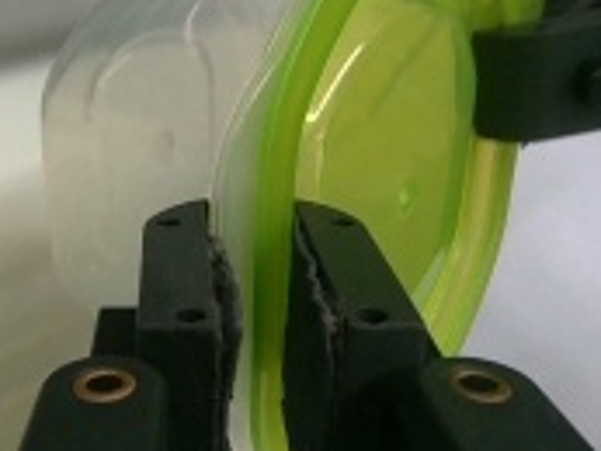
Between the surface at (585,254) and the surface at (26,282), which is at greater depth?
(1) the surface at (585,254)
(2) the surface at (26,282)
(1) the surface at (585,254)
Between the surface at (43,60) and the surface at (540,300), which is at greater depth?
(1) the surface at (540,300)
(2) the surface at (43,60)
(1) the surface at (540,300)
Between the surface at (554,168) and the surface at (376,105), which is at greater depth?
(1) the surface at (376,105)
(2) the surface at (554,168)
(2) the surface at (554,168)
From where this photo was taken, how far away is the surface at (314,22)?
(1) 5.6 centimeters
(2) 10.3 centimeters
(2) 10.3 centimeters
